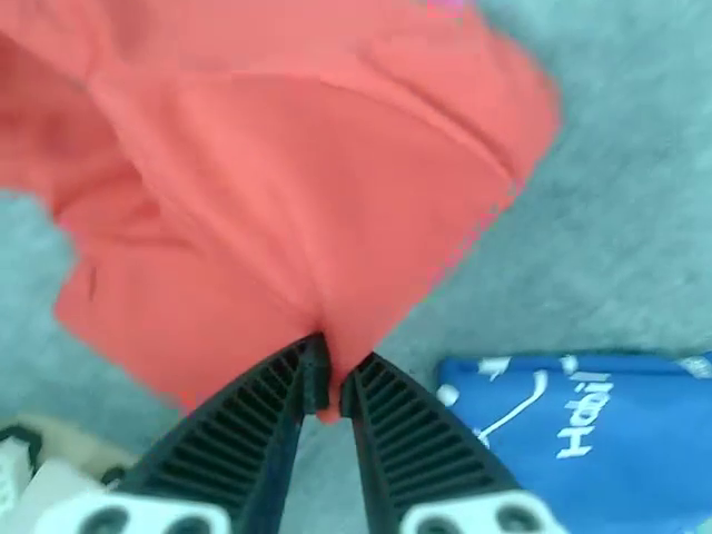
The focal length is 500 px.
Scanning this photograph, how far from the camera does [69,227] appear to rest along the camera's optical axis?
217 millimetres

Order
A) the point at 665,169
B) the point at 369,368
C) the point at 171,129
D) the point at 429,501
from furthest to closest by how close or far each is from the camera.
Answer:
the point at 665,169 → the point at 171,129 → the point at 369,368 → the point at 429,501

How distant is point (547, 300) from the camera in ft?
0.91

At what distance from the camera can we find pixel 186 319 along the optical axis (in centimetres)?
22.7

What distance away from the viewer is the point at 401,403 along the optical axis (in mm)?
108

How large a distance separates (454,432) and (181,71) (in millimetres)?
171

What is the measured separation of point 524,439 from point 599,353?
0.07 m

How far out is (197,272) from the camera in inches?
8.69

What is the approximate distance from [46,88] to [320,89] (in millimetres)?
110

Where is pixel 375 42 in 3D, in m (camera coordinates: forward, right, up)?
(0.204, 0.004, 0.091)

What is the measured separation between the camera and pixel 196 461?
87 millimetres

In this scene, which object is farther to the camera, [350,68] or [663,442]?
[663,442]

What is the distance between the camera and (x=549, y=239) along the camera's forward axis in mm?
268

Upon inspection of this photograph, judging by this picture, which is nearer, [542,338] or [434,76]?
[434,76]

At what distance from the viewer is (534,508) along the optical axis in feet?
0.24

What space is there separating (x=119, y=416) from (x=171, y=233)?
0.11 meters

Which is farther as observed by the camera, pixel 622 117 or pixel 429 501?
pixel 622 117

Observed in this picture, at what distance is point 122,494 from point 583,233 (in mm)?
252

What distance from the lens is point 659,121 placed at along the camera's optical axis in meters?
0.26

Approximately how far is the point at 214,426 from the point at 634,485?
28.3cm

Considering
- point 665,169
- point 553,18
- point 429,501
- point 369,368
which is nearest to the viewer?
point 429,501

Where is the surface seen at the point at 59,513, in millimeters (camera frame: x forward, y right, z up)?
(71, -43, -35)

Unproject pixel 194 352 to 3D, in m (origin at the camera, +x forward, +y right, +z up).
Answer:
(0.231, -0.079, -0.039)
